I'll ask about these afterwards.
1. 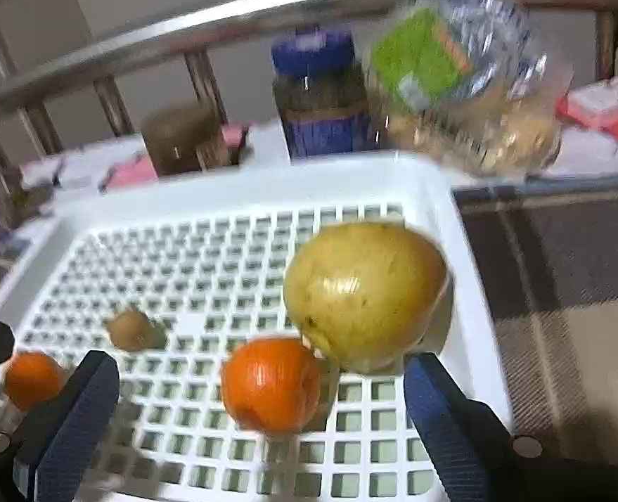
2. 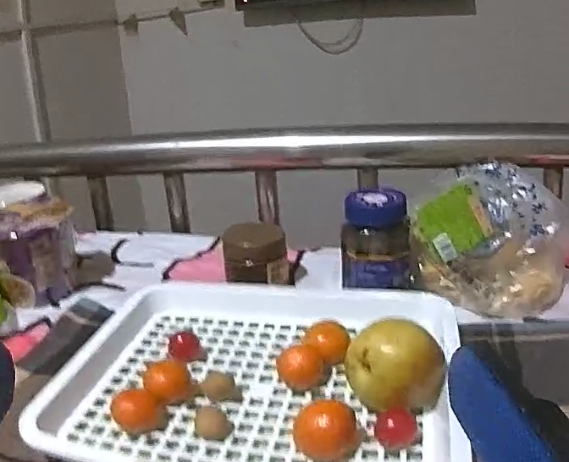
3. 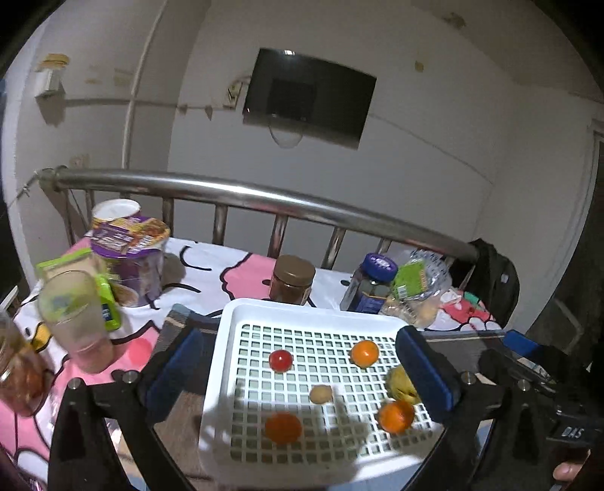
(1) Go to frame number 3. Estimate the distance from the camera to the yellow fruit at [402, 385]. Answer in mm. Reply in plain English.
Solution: That's 243 mm.
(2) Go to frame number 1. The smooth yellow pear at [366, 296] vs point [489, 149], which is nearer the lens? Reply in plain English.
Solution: The smooth yellow pear at [366, 296] is closest.
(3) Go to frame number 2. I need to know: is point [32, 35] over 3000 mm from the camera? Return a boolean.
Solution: false
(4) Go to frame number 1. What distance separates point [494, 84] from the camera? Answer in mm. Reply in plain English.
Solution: It's about 291 mm away.
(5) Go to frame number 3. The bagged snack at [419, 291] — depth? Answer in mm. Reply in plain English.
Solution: 409 mm from the camera.
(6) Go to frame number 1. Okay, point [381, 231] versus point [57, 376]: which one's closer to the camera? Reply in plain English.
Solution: Point [381, 231] is nearer.
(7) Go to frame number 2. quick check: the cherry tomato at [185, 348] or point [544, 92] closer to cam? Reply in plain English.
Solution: Should be the cherry tomato at [185, 348].
